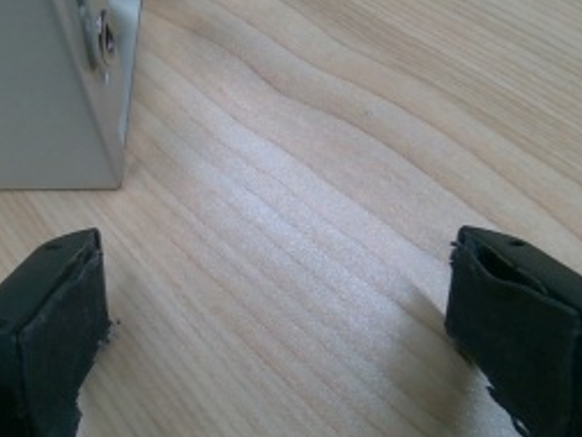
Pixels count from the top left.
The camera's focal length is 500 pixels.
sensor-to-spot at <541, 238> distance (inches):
4.8
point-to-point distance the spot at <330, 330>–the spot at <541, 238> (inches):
2.2
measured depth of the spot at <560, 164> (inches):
5.3
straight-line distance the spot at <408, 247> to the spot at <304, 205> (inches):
1.0
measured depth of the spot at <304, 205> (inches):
4.7
